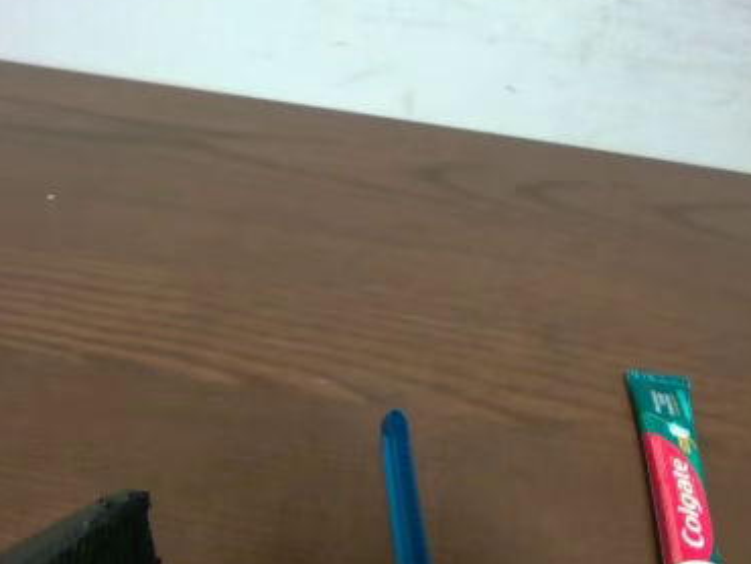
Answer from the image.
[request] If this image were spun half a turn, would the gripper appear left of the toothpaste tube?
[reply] no
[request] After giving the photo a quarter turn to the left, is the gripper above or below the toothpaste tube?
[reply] below
